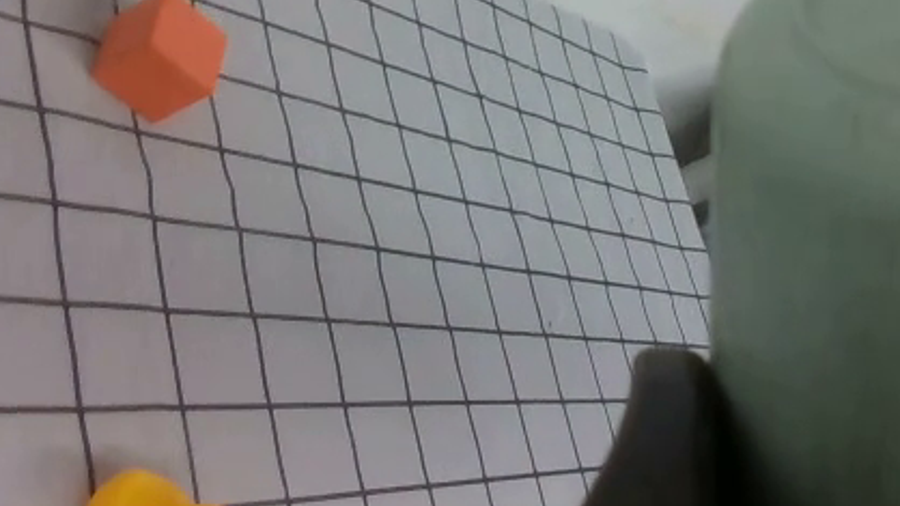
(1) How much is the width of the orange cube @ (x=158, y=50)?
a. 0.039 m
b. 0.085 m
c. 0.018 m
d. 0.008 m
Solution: a
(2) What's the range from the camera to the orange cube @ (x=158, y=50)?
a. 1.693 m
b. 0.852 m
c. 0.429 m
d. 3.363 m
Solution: c
